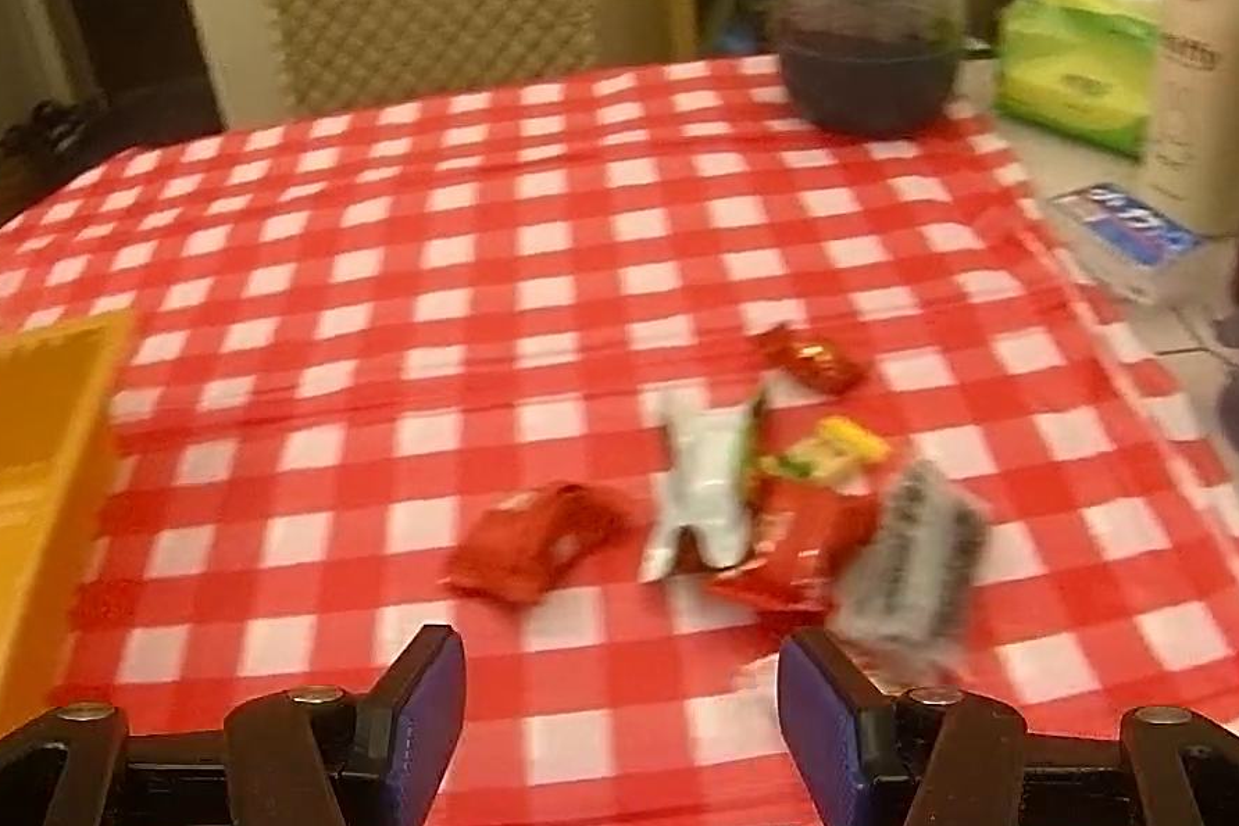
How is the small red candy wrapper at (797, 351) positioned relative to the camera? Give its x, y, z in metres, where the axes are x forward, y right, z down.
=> [0.452, 0.077, -0.021]
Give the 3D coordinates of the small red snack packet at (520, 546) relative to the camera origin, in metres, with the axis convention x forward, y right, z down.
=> [0.375, -0.038, 0.053]
